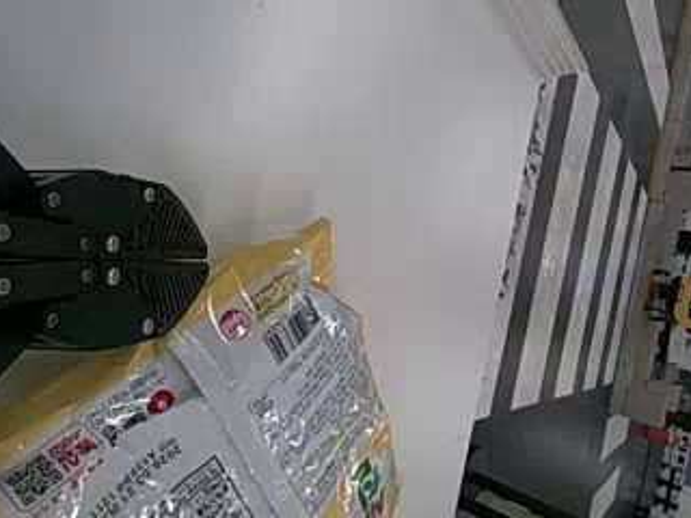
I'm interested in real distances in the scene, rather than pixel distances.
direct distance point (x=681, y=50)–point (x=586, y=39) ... 3.6m.
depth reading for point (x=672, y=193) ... 5.5m.
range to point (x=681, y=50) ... 5.4m.
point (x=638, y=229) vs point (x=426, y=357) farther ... Point (x=638, y=229).
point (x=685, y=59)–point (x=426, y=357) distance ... 6.7m.
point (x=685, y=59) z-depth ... 5.3m.
